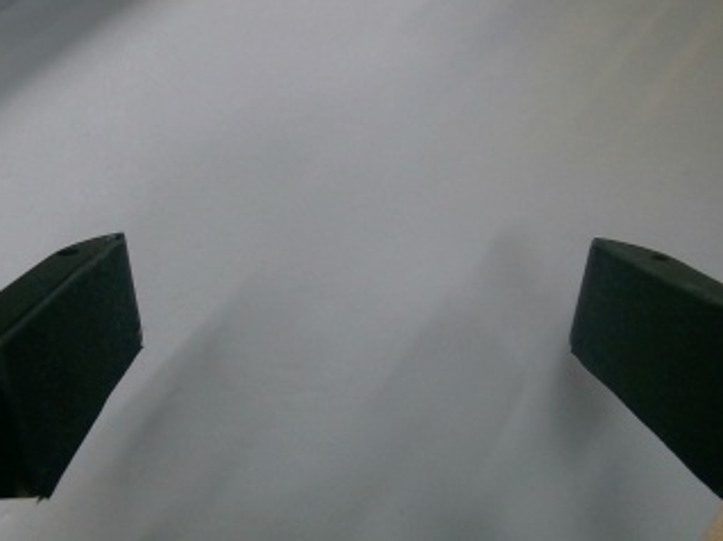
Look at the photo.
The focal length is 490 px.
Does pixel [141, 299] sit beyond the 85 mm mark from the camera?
yes

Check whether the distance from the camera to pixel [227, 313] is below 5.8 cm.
no

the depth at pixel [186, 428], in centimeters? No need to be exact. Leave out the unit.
11

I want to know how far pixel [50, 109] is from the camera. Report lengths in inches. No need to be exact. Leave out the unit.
6

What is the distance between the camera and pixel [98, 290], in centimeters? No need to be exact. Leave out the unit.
8

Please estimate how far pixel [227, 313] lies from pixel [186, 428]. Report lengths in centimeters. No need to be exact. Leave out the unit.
3

